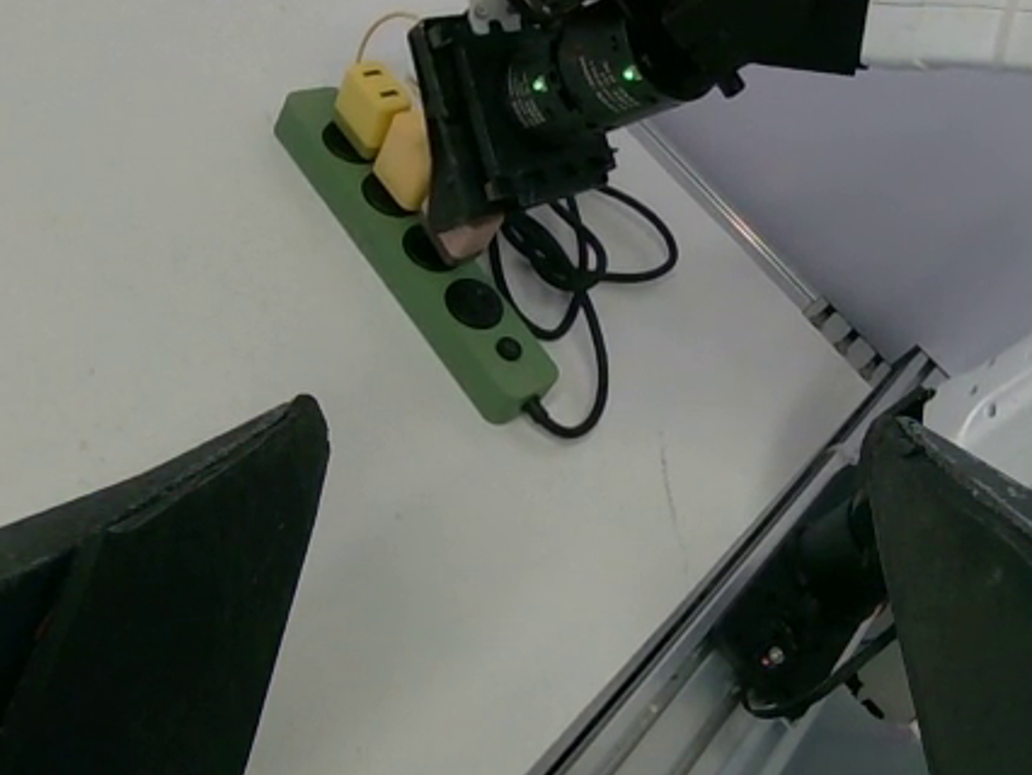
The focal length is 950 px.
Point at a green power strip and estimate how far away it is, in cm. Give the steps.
Location: (461, 313)
Edges: (296, 93), (527, 401)
Apparent span = sqrt((527 - 296)^2 + (401 - 93)^2) = 385 px
Physical span: about 24.2 cm
Depth = focal length * physical span / apparent span = 950 * 24.2 / 385 = 59.7 cm
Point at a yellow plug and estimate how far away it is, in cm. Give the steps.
Location: (371, 95)
Edges: (346, 134), (388, 73)
Apparent span = sqrt((388 - 346)^2 + (134 - 73)^2) = 74 px
Physical span: about 4.5 cm
Depth = focal length * physical span / apparent span = 950 * 4.5 / 74 = 57.8 cm
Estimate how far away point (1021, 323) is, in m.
0.775
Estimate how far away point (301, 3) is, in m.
0.698
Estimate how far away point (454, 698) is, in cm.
45.4
